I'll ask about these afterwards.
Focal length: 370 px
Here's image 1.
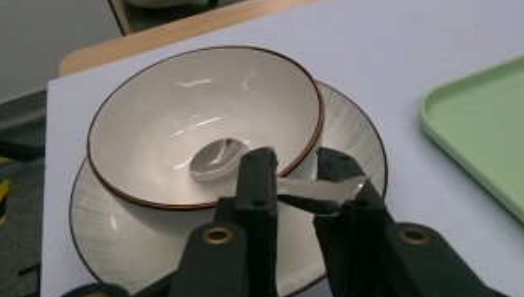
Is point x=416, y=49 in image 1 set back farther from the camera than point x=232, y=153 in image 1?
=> Yes.
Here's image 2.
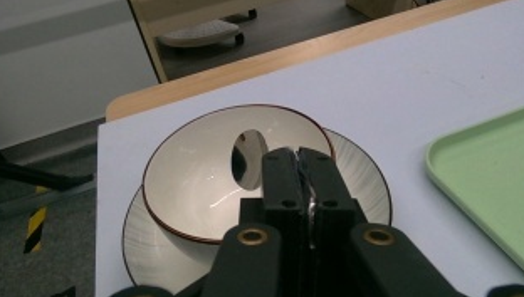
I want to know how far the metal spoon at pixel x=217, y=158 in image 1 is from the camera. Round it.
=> 0.21m.
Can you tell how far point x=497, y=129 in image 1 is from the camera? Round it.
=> 0.24m.
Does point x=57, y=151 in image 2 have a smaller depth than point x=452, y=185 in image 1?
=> No.
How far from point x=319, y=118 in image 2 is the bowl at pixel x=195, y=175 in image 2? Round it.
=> 0.16m.
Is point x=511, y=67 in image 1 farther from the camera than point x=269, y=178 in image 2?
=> Yes.
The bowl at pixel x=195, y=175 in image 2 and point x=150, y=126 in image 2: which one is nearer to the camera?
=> The bowl at pixel x=195, y=175 in image 2.
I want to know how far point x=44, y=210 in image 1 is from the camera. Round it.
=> 0.24m.
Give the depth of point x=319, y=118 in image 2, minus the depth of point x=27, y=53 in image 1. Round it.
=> -0.82m.
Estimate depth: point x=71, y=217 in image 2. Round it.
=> 1.11m.
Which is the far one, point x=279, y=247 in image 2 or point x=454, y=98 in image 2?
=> Point x=454, y=98 in image 2.
